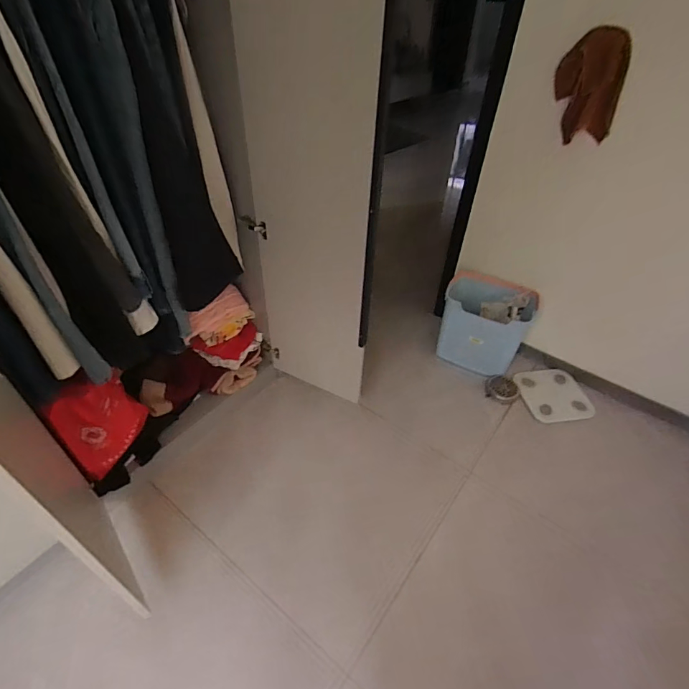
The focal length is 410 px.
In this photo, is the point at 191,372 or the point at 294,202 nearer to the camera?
the point at 294,202

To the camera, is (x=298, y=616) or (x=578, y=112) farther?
(x=578, y=112)

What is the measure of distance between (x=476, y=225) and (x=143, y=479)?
69.81 inches

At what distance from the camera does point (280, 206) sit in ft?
4.11

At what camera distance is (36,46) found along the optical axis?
2.577 ft

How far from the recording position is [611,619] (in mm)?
1253

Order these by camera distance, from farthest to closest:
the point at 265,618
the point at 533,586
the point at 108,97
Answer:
the point at 533,586 → the point at 265,618 → the point at 108,97

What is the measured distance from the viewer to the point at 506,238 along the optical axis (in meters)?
1.87

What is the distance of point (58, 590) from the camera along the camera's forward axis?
3.963ft

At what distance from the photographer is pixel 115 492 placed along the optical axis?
4.431 ft

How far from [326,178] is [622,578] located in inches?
59.40

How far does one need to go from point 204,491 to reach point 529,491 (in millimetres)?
1186

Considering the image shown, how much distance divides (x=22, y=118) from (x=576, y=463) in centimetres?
199.8

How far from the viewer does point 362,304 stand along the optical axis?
4.318 ft

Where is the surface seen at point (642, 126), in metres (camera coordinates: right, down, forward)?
(0.887, -0.648, 1.224)

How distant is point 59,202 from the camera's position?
911 millimetres

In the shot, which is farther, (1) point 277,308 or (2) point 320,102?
(1) point 277,308

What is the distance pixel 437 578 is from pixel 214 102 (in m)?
1.54

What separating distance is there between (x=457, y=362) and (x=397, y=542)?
0.83m

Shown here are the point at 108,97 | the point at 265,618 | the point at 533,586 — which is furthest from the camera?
the point at 533,586

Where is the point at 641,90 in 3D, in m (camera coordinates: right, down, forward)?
(0.867, -0.743, 1.202)

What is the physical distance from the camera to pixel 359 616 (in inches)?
47.16

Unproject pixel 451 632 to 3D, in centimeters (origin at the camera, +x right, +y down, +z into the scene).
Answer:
(30.6, 82.7, 118.0)
